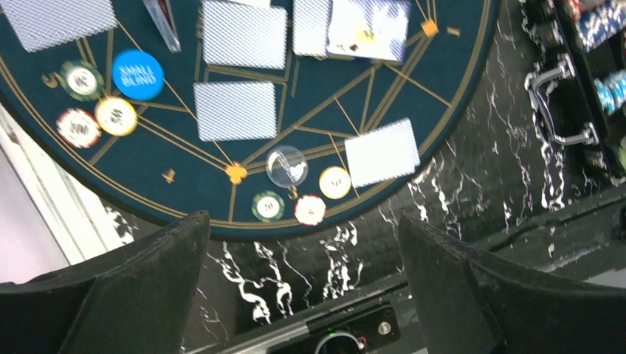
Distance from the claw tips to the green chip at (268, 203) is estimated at 10 inches.
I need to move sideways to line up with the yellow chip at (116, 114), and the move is 8 inches left.
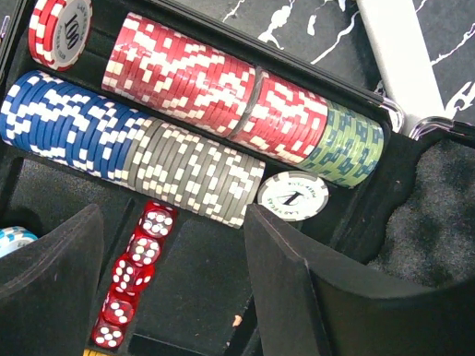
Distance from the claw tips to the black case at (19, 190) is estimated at 5 inches.
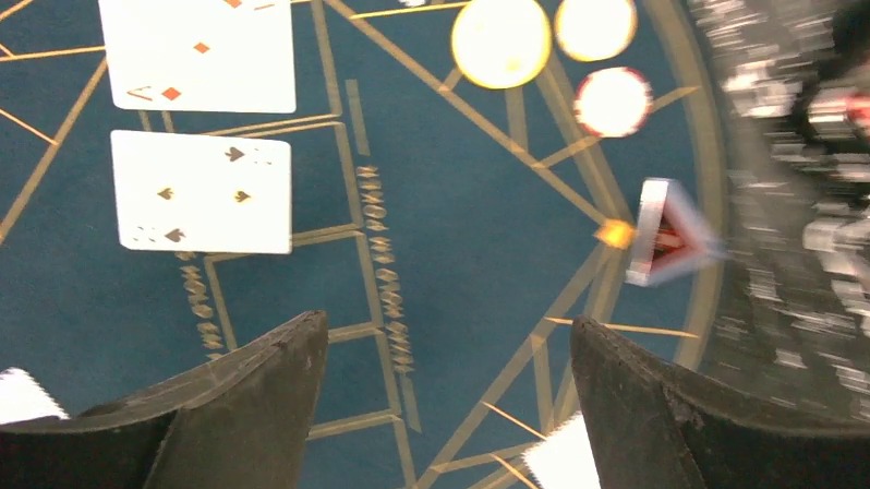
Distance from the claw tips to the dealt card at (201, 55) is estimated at 8 inches.
